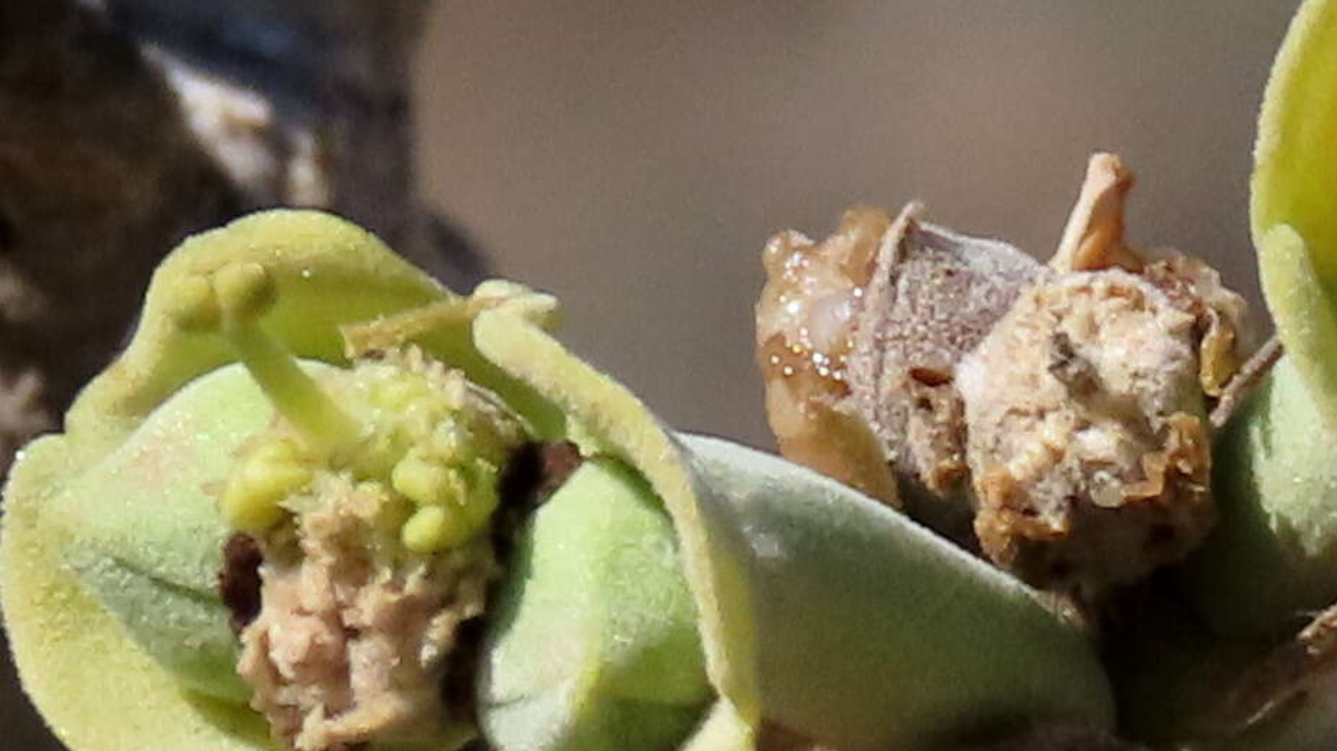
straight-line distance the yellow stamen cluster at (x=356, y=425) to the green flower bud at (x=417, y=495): 1 mm.
